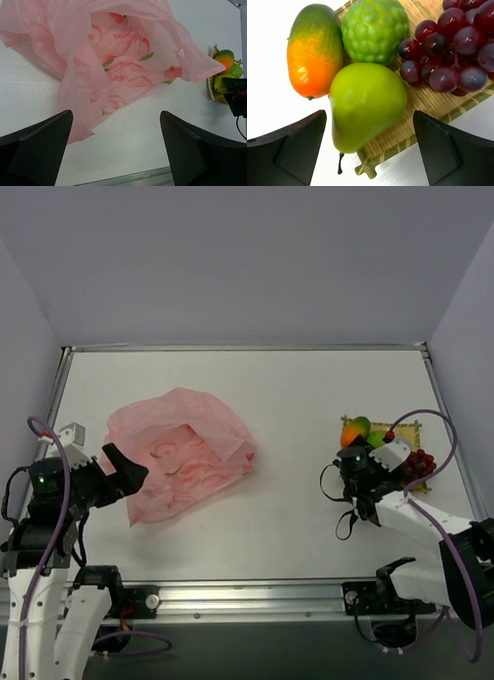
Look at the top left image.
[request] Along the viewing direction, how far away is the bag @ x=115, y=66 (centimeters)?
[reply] approximately 34.7 centimeters
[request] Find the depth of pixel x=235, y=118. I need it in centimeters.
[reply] approximately 65.8 centimeters
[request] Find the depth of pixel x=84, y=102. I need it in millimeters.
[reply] approximately 235 millimeters
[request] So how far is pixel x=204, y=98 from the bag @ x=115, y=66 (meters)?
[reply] approximately 0.393 meters
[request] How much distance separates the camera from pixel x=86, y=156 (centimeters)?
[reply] approximately 33.3 centimeters
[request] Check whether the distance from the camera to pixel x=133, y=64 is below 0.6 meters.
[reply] yes
